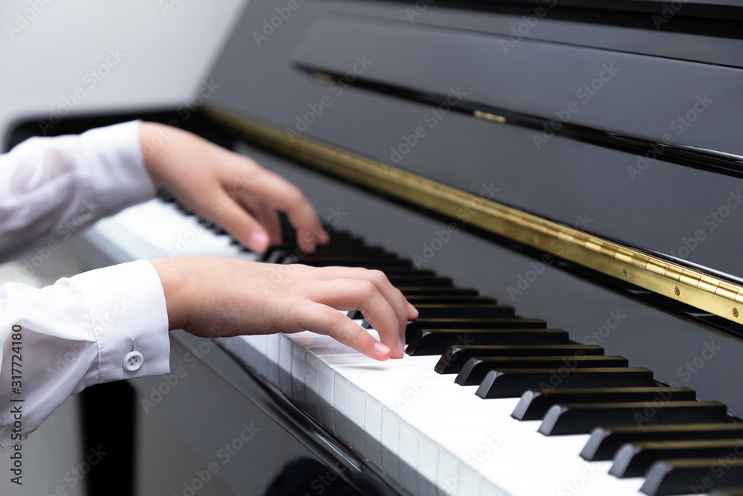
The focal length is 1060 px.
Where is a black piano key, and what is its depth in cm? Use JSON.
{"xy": [626, 416], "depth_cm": 48.4}
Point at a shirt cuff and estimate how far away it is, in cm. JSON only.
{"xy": [127, 320], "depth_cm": 55.7}
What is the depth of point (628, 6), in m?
0.651
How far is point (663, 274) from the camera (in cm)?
55.7
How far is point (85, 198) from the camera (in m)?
0.803
